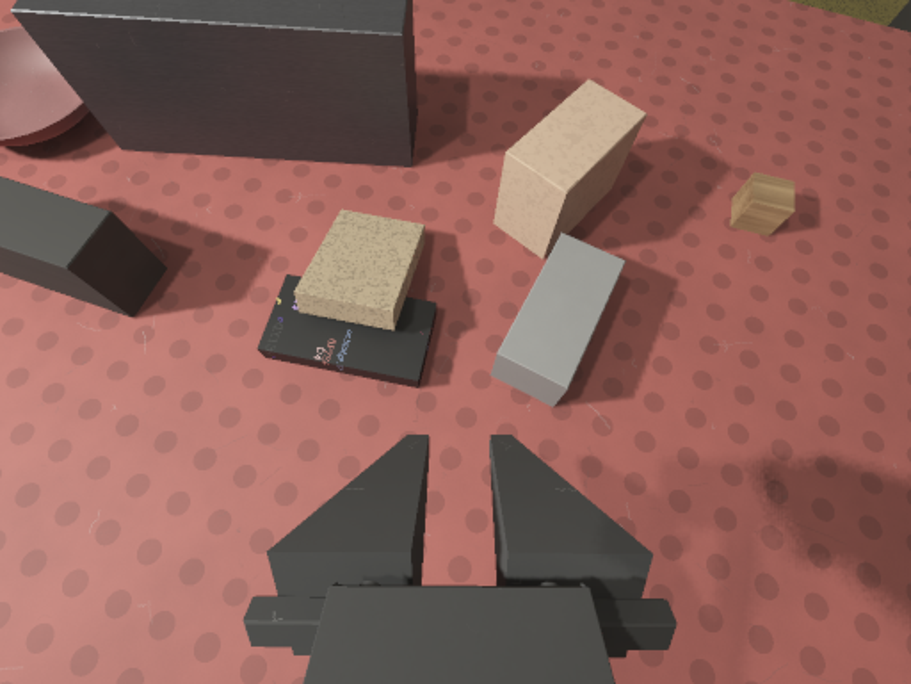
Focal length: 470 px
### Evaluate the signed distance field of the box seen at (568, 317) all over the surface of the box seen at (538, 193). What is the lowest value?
6 millimeters

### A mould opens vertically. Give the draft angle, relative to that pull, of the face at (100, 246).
0°

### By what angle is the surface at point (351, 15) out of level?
0°

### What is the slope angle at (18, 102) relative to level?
0°

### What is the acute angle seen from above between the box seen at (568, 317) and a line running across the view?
62°

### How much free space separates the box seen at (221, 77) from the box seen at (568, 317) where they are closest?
137 millimeters

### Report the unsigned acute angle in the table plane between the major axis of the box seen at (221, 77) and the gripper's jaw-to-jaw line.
2°

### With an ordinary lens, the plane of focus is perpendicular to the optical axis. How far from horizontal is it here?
23°

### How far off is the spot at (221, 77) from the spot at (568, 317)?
277 millimeters

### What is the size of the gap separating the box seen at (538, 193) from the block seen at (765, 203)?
95 millimeters

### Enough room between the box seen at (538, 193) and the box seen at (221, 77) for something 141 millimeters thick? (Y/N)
N

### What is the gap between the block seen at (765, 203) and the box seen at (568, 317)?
120 millimeters

